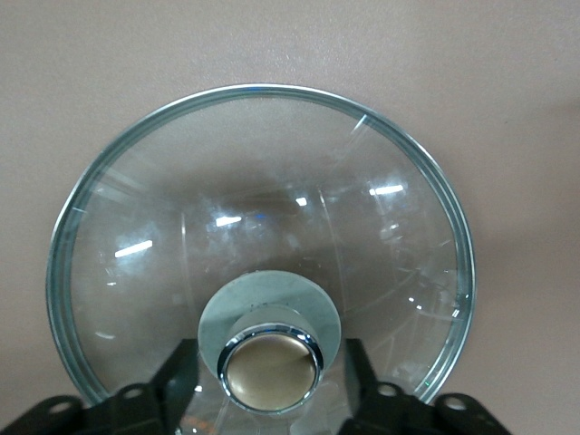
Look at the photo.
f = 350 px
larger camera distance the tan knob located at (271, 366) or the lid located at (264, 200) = lid
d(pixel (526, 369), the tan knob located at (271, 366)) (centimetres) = 18.9
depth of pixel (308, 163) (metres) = 0.187
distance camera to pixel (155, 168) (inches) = 7.2
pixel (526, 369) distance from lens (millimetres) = 231
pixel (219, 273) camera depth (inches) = 7.8
